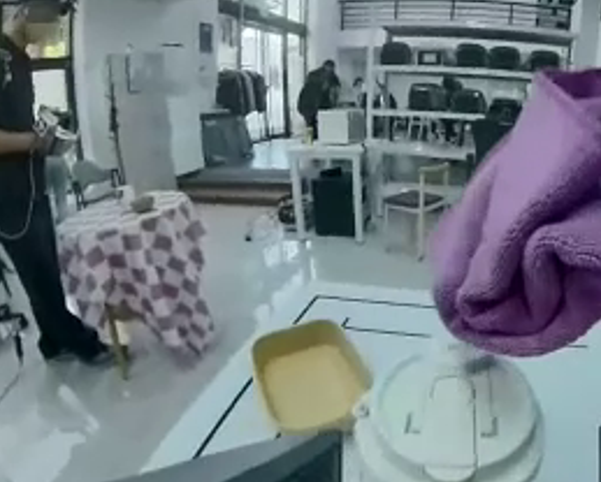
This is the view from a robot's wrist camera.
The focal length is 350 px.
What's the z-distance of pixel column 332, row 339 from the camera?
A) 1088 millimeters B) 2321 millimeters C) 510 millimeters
C
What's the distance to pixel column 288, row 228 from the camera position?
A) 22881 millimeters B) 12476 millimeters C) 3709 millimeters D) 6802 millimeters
C
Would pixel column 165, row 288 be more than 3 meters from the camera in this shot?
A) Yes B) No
B
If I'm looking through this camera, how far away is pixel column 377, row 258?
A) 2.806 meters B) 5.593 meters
A
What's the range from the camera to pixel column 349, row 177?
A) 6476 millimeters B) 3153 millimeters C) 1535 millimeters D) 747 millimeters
B
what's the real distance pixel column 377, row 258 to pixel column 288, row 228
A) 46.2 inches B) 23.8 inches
A
